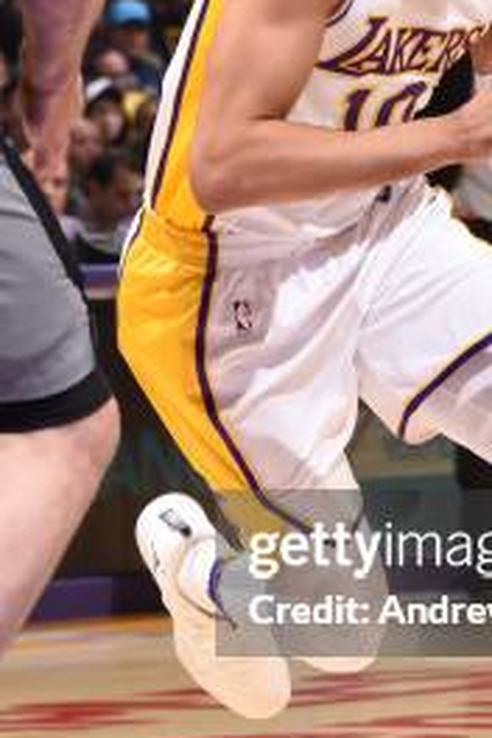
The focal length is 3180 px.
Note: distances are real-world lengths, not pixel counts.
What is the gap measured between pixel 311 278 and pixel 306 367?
0.16 m

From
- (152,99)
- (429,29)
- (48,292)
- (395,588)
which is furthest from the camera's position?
(152,99)

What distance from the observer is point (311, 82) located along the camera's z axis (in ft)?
17.2

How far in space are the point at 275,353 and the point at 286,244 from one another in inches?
7.4

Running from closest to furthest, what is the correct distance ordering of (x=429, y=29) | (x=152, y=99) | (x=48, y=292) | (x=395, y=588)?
1. (x=48, y=292)
2. (x=429, y=29)
3. (x=395, y=588)
4. (x=152, y=99)

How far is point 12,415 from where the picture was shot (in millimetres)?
3810

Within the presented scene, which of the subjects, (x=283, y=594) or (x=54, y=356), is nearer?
(x=54, y=356)

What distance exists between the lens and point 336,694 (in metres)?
8.47

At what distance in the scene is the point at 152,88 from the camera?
1324 cm

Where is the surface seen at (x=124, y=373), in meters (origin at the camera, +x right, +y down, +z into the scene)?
(-0.38, 0.01, 10.04)

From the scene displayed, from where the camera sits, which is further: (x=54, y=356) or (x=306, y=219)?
(x=306, y=219)

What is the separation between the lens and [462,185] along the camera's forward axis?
30.0ft

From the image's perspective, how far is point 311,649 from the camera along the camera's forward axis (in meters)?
5.88

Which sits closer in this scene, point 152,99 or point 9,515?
point 9,515

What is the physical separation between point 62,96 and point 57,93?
0.01 meters

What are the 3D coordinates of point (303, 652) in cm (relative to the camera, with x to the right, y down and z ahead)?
(11, 53, 591)

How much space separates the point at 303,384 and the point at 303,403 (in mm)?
36

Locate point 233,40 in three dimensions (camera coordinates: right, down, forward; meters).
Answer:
(-0.02, -0.52, 4.99)

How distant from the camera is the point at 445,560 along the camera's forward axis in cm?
1023

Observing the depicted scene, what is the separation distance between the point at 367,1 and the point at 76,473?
1535 mm

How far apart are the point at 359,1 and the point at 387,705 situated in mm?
3367

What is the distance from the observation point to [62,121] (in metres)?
3.82

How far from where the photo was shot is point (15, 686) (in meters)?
8.70
